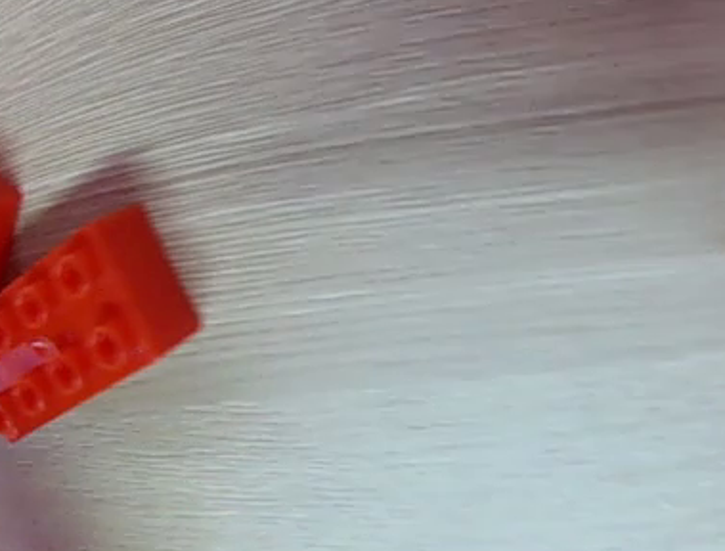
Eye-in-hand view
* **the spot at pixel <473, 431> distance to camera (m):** 0.161
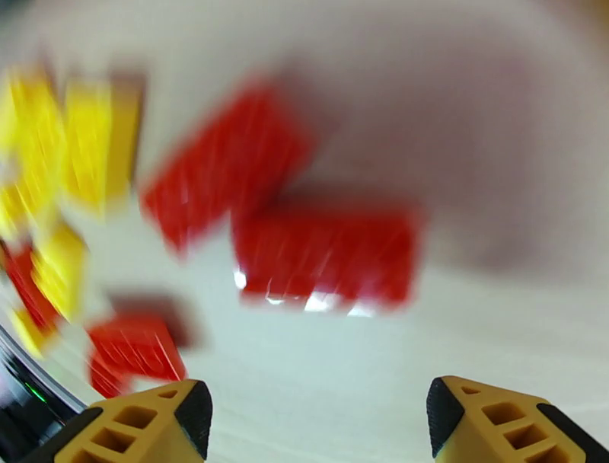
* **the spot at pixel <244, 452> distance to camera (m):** 0.190
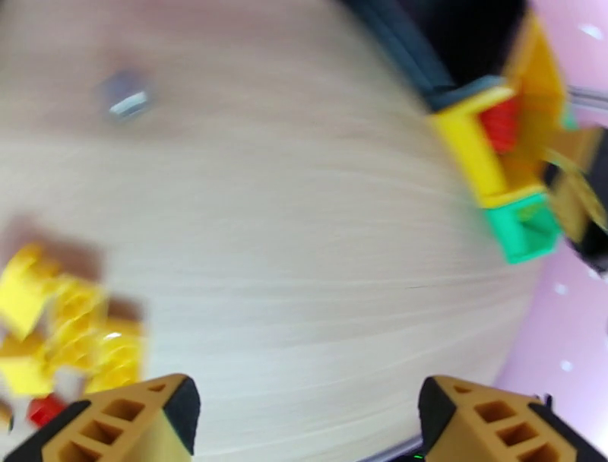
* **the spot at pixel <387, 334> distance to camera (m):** 0.298
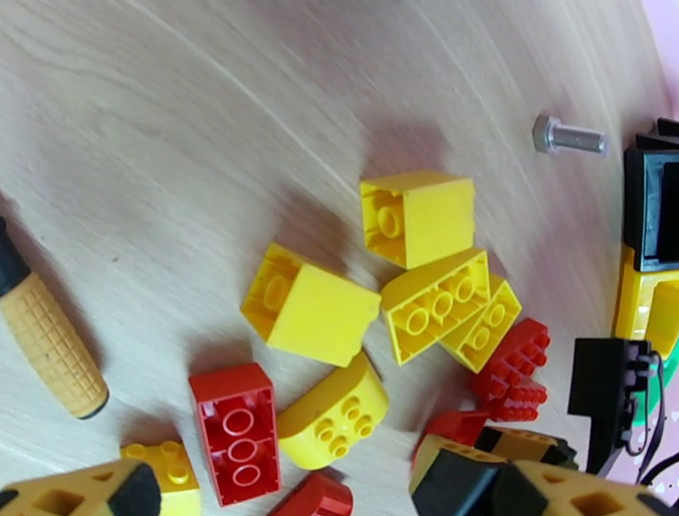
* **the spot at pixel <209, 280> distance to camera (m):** 0.158
